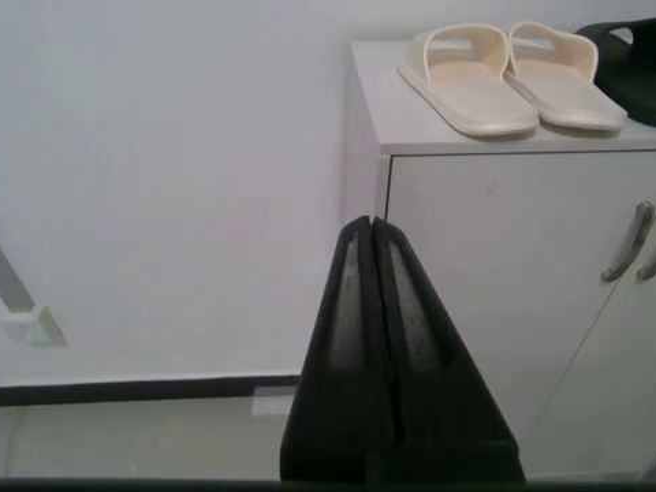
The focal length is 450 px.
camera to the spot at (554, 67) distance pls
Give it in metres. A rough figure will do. 0.37 m
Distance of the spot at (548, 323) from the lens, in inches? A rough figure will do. 17 in
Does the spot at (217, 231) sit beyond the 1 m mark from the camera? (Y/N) N
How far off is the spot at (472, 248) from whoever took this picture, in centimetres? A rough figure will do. 36 cm
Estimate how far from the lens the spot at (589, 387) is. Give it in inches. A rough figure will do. 20 in
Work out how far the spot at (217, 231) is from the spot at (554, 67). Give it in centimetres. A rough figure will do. 45 cm
